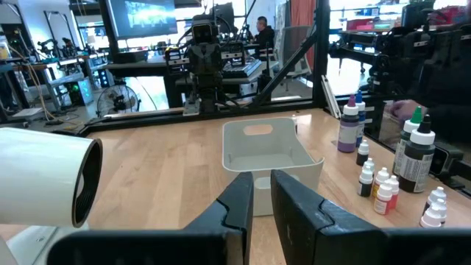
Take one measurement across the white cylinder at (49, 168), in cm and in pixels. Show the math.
Physical size ≈ 10.2 cm
Endpoints: (47, 224), (51, 133)
Size in the image = √((51 - 47)² + (224 - 133)²) = 91 px
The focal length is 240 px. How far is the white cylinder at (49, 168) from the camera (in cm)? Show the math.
Distance from the camera = focal length × physical size / size in the image = 240 × 10.2 / 91 = 26.9 cm
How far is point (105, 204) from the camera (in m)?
0.405
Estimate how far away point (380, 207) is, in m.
0.329
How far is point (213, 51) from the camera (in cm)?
54.0
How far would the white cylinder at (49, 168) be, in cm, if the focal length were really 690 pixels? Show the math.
Distance from the camera = focal length × physical size / size in the image = 690 × 10.2 / 91 = 77.3 cm
